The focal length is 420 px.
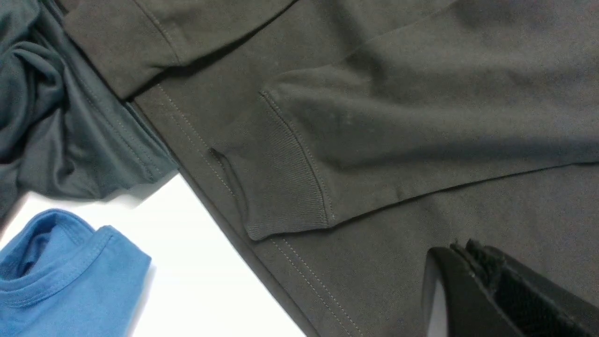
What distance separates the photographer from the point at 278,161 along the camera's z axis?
11.17 inches

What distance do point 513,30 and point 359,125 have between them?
114 millimetres

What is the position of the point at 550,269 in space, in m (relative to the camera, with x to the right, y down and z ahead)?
(0.151, 0.058, 0.257)

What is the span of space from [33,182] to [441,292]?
297 mm

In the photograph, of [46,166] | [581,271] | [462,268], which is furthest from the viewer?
[46,166]

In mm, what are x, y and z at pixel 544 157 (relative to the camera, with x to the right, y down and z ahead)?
(150, -10, 263)

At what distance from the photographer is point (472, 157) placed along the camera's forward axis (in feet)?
0.88

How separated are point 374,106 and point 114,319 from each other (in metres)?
0.21

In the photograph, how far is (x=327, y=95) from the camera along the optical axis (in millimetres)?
284

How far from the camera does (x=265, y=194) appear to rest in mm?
281

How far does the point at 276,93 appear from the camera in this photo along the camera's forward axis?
290 mm

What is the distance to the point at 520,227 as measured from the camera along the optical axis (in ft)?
0.86

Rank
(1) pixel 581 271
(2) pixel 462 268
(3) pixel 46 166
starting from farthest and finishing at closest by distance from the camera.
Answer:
(3) pixel 46 166 → (1) pixel 581 271 → (2) pixel 462 268

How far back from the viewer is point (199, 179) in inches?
11.49

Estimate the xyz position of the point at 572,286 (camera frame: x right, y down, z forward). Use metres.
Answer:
(0.163, 0.068, 0.255)

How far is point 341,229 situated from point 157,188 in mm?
132

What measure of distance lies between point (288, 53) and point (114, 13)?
0.448 ft

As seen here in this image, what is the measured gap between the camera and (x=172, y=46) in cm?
30.0

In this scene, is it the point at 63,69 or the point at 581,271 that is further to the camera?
the point at 63,69

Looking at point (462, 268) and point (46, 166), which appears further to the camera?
point (46, 166)

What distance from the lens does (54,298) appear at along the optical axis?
0.26 metres

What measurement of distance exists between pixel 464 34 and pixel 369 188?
11.7 centimetres
